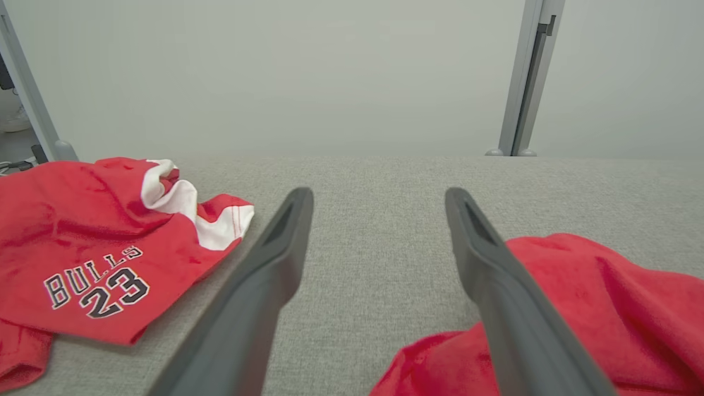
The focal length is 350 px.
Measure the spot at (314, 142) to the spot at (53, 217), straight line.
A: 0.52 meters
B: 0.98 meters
A
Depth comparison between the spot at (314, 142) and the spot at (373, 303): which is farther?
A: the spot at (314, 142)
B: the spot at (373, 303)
A
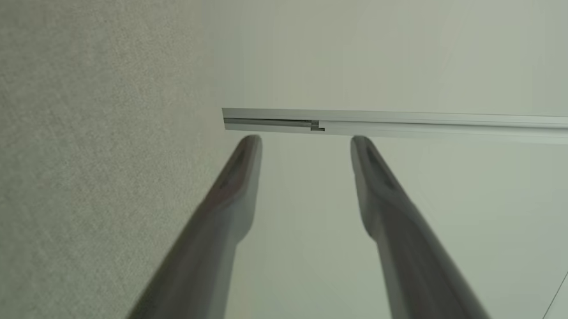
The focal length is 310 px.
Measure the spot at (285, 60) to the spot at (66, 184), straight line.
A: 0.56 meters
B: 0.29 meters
A
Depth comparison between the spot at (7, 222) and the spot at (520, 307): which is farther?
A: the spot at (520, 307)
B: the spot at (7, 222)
A
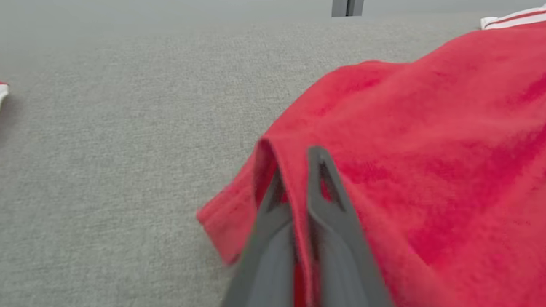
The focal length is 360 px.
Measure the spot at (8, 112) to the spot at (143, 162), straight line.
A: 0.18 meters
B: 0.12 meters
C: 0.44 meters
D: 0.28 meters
B
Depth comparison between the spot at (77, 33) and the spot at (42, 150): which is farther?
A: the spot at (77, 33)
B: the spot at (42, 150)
A
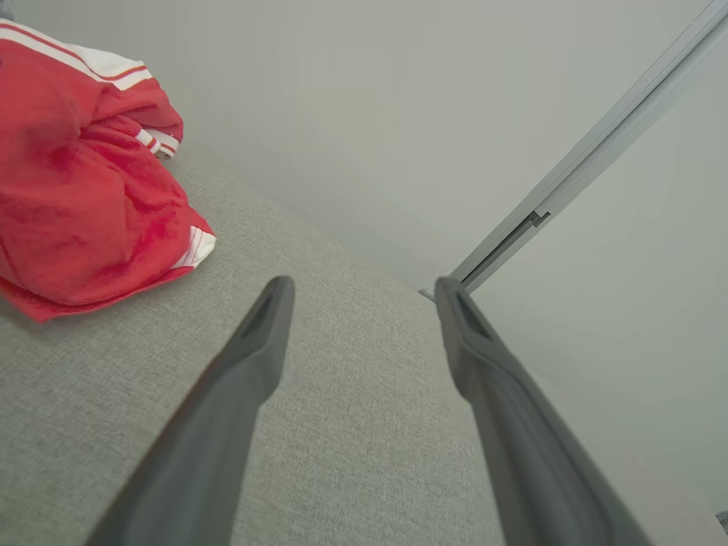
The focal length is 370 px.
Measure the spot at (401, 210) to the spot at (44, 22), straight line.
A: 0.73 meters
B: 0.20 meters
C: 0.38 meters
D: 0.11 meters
A
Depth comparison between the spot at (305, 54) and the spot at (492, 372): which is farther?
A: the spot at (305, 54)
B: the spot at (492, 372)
A
